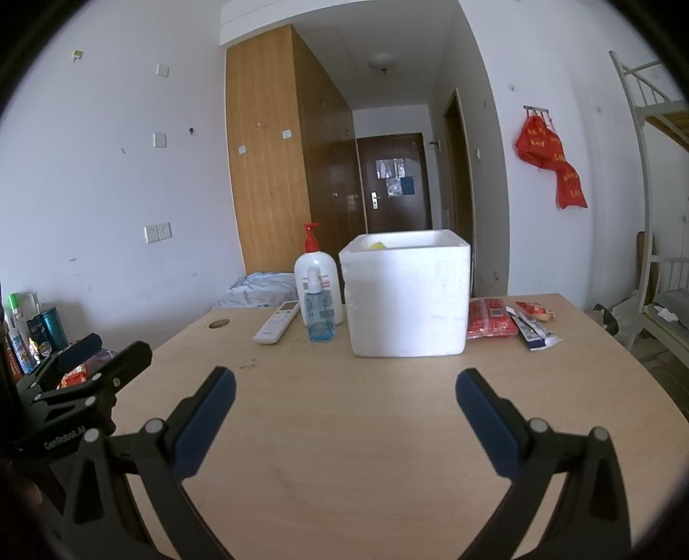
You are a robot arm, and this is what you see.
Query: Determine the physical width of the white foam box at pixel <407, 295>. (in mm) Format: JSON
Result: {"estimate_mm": 172}
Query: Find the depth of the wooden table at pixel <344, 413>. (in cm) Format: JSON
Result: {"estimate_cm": 28.6}
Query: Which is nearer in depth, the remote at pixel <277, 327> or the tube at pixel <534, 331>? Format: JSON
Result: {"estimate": "tube"}
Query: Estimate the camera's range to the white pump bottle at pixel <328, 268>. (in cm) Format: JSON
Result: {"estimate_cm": 47.2}
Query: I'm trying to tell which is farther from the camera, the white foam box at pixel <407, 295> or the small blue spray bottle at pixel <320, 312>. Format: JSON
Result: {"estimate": "small blue spray bottle"}
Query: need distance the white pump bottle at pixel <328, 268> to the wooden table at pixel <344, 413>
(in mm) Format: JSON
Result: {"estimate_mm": 264}
